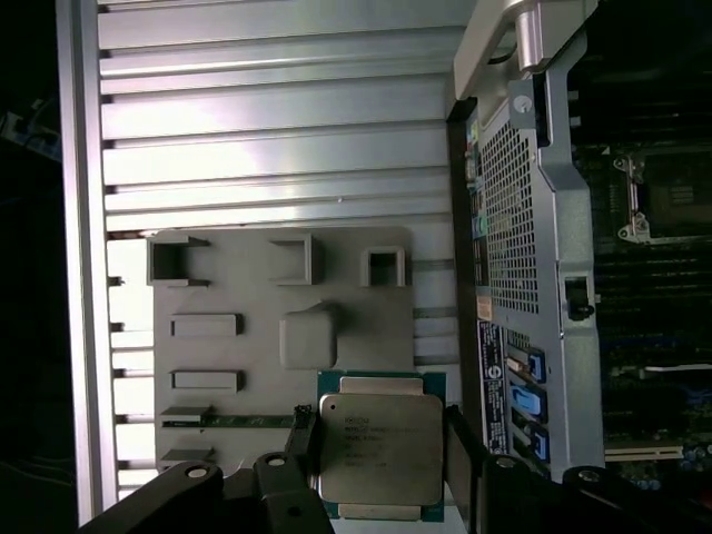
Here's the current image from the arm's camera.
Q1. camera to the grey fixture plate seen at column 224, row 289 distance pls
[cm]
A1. 37.0 cm

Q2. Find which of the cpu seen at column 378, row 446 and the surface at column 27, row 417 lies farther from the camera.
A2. The surface at column 27, row 417

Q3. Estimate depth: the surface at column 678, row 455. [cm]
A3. 33.0 cm

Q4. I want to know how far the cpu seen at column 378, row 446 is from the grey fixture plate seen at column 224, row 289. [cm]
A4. 25.2 cm

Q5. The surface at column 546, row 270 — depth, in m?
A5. 0.212 m

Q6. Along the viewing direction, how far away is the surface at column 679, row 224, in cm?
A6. 34.2 cm

